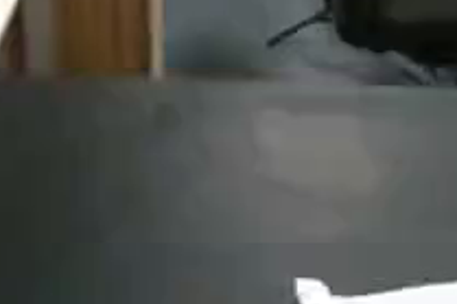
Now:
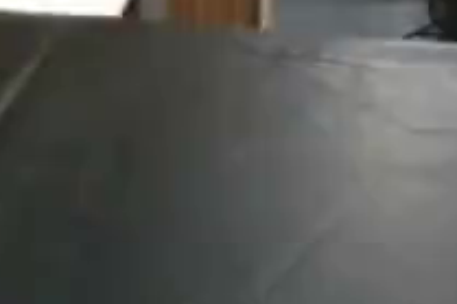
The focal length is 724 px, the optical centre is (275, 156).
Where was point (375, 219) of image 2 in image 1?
out of view
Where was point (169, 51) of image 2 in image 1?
[44, 113]
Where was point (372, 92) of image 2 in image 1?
[261, 153]
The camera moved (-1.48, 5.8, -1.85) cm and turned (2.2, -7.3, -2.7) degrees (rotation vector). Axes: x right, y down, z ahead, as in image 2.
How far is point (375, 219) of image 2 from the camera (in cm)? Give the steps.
Match in image 1: out of view, so can't triangulate
Depth by eye ≈ 35.4 cm
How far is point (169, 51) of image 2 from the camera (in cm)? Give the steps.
Match in image 1: (44, 113)
Lens distortion: small
Without the rotation = (44, 113) rotated by (-2.2, 7.3, 2.7) degrees = (144, 133)
Disparity in y = 133 − 51 = 82 px
Pixels from centre = 133 − 156 = -23 px
Depth = (focal length × move down − pixels from centre × move ahead) / disparity = (724 × 5.8 − (-23) × (-1.85)) / 82 = (4199.2 − 42.55) / 82 = 4156.65 / 82 = 50.7 cm
